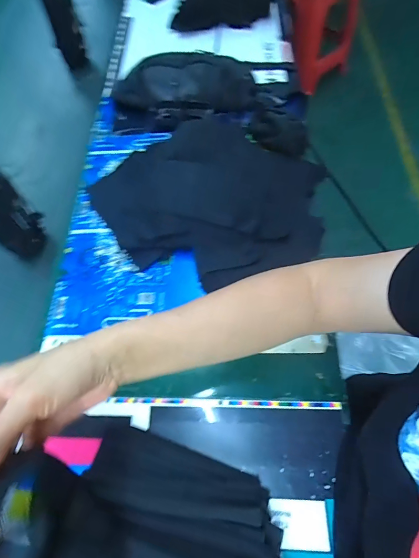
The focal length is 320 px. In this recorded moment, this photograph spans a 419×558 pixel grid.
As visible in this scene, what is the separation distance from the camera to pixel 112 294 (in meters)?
0.450

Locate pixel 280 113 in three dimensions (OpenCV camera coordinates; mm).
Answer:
(117, -275, 551)

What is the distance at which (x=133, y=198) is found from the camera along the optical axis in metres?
0.488

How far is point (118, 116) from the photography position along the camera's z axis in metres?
0.612

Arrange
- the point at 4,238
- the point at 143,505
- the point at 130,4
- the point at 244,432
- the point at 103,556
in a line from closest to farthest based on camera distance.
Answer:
the point at 103,556 < the point at 143,505 < the point at 244,432 < the point at 4,238 < the point at 130,4

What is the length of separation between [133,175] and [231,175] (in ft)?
0.522

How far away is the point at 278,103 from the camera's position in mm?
584

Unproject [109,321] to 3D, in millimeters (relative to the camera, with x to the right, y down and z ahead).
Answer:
(-136, 58, 430)

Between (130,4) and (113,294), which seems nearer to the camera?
(113,294)

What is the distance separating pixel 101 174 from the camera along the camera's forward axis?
1.807ft

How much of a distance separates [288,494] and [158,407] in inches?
6.47

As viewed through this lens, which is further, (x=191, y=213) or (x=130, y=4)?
(x=130, y=4)

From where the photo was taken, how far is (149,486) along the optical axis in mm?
295

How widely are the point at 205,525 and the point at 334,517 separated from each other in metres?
0.132

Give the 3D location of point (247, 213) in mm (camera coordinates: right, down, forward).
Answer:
(52, -89, 450)

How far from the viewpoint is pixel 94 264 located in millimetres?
473

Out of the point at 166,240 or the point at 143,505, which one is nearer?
the point at 143,505

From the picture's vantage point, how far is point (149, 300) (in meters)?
0.444

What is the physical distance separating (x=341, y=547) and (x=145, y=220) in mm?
430

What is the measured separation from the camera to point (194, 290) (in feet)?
1.490

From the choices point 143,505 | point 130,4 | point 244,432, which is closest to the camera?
point 143,505

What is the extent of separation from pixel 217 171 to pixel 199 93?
211 millimetres

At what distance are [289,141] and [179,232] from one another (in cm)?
24.5
